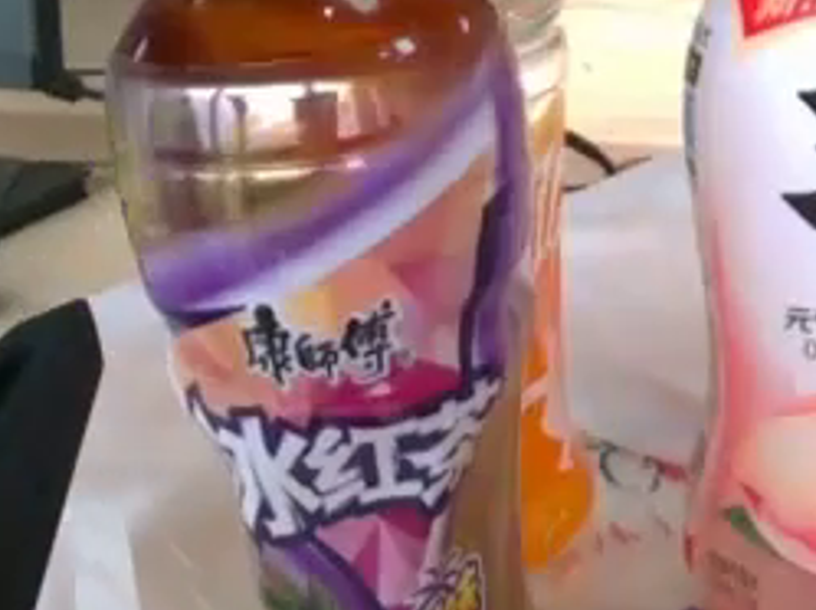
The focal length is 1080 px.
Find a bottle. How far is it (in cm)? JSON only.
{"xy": [316, 93], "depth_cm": 13.8}
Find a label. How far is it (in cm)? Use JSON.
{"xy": [352, 375], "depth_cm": 15.5}
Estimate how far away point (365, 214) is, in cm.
14.4
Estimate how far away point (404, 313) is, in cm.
15.3
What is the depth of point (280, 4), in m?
0.14
